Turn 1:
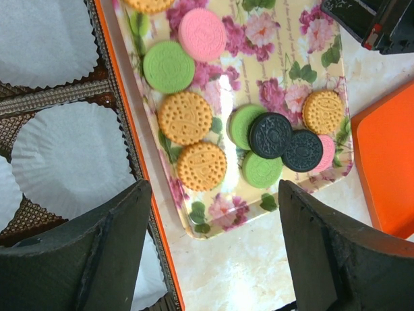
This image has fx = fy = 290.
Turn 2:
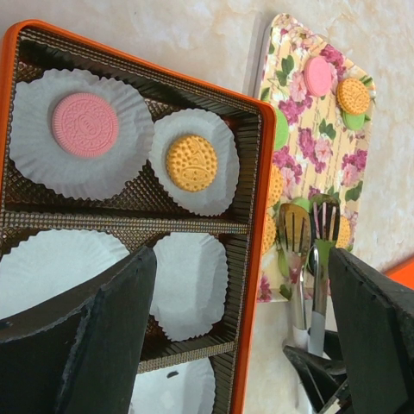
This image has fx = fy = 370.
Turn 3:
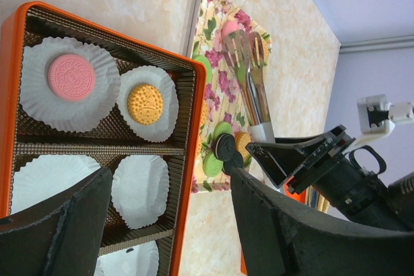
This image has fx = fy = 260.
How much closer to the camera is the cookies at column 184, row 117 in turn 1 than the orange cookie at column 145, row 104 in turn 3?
1.6 inches

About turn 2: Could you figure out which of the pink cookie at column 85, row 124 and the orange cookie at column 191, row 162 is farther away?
the orange cookie

